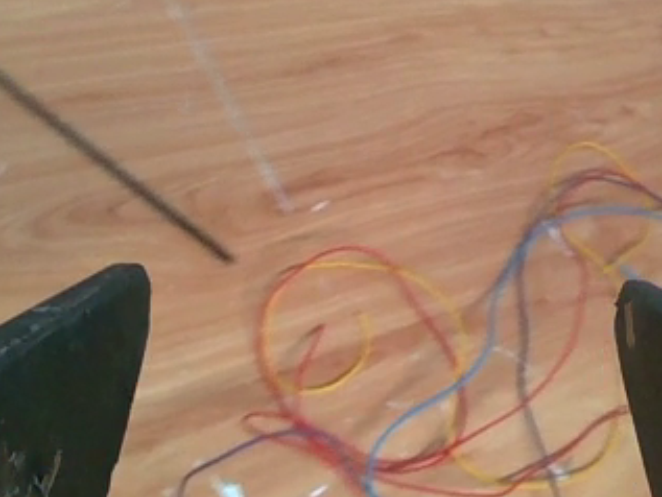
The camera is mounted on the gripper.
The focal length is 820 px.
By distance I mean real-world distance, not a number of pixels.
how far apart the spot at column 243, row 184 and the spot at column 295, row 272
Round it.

~6 cm

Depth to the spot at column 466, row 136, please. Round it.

~51 cm

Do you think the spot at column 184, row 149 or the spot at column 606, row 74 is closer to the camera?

the spot at column 184, row 149

